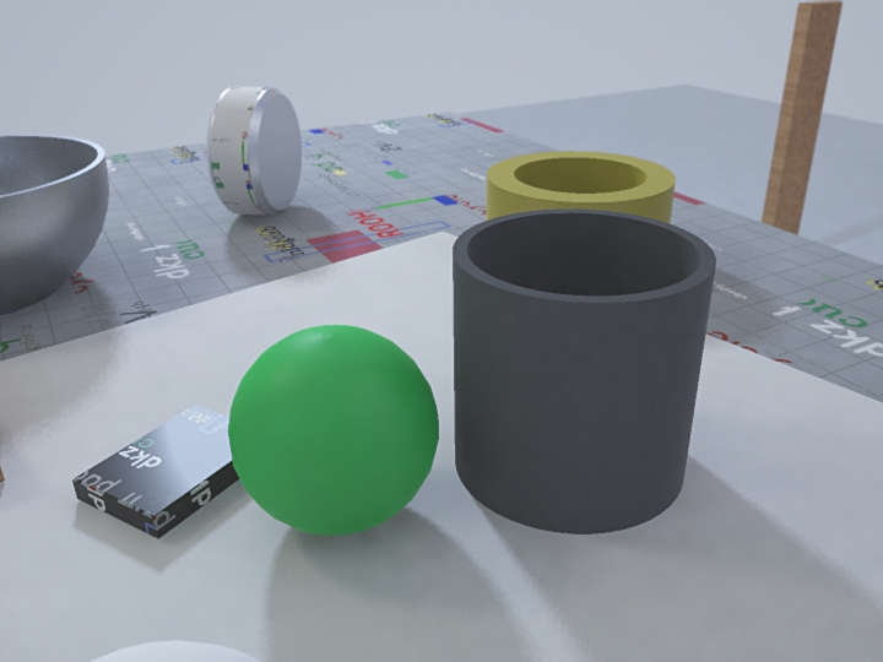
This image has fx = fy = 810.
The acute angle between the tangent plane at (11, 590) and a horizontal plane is 0°.
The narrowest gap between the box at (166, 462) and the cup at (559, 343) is 67 mm.
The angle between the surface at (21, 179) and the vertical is 15°.
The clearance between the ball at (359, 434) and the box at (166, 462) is 16 mm.
